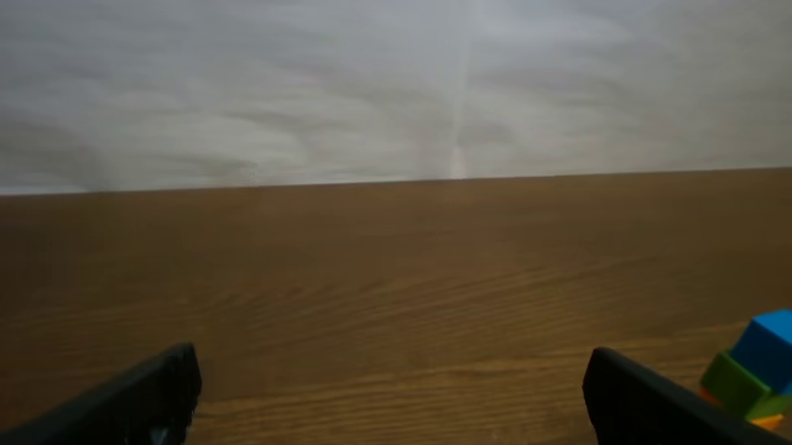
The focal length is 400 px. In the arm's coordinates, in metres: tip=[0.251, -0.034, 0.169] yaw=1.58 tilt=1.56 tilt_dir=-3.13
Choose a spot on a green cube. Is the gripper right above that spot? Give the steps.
Green cube: at (746, 397)
Spot straight below the gripper: below the picture
Error right in the picture ≈ 0.192 m
Error up in the picture ≈ 0.089 m
Picture right, in the arm's axes = (cos(yaw), sin(yaw)) = (cos(1.58), sin(1.58)) = (-0.009, 1.000)
Picture up, in the arm's axes = (-sin(yaw), cos(yaw)) = (-1.000, -0.009)
Move = error right × picture right + error up × picture up = 0.192 × (-0.009, 1.000) + 0.089 × (-1.000, -0.009) = (-0.091, 0.191) m
New position = tip + move = (0.251, -0.034) + (-0.091, 0.191) = (0.160, 0.157) m
Length of the move = √((-0.091)² + 0.191²) = 0.212 m
Lined up (within 0.02 m)? 0.212 ≥ 0.02, so no
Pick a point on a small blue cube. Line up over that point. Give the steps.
Small blue cube: at (762, 347)
Spot straight below the gripper: below the picture
Error right in the picture ≈ 0.193 m
Error up in the picture ≈ 0.097 m
Picture right, in the arm's axes = (cos(yaw), sin(yaw)) = (cos(1.58), sin(1.58)) = (-0.009, 1.000)
Picture up, in the arm's axes = (-sin(yaw), cos(yaw)) = (-1.000, -0.009)
Move = error right × picture right + error up × picture up = 0.193 × (-0.009, 1.000) + 0.097 × (-1.000, -0.009) = (-0.099, 0.192) m
New position = tip + move = (0.251, -0.034) + (-0.099, 0.192) = (0.152, 0.158) m
Length of the move = √((-0.099)² + 0.192²) = 0.216 m
Lined up before the move (within 0.02 m)? 0.216 ≥ 0.02, so no
